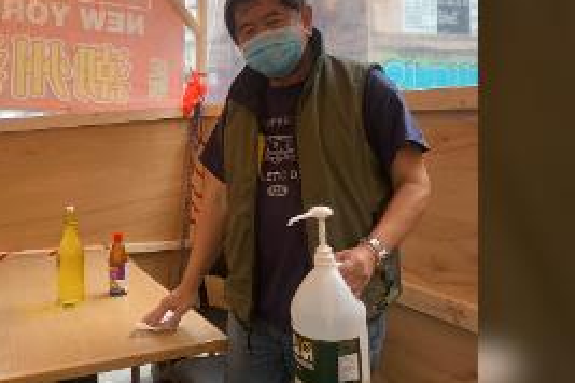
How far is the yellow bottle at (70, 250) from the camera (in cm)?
151.5
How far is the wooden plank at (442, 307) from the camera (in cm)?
159.2
